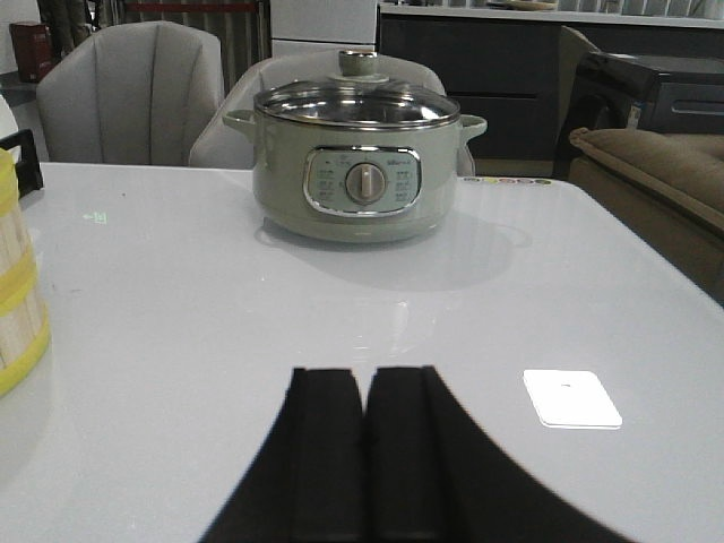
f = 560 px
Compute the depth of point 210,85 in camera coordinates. 133.3 centimetres.
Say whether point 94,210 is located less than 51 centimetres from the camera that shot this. No.
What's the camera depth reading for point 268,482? 8.0 centimetres.
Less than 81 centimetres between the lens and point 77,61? No.
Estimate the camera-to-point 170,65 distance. 141.0 centimetres.
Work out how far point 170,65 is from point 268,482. 150.0 centimetres.
